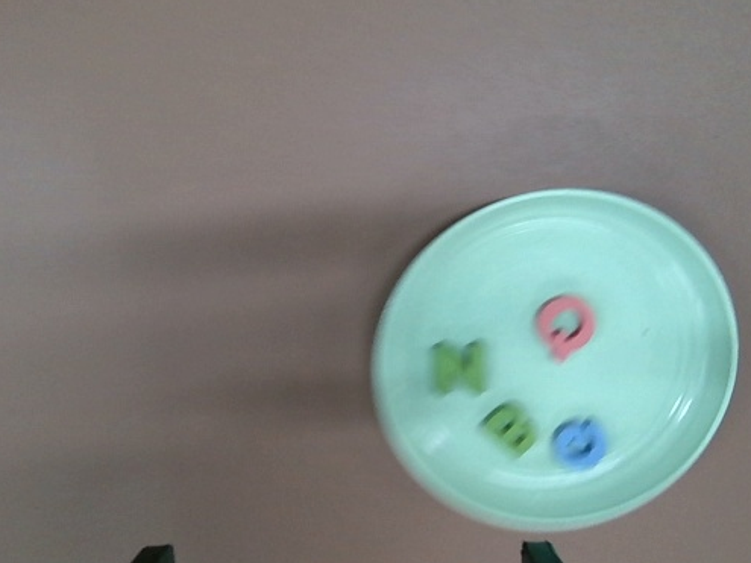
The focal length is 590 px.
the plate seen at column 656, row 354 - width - 201 millimetres.
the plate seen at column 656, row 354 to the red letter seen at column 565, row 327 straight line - 56 millimetres.
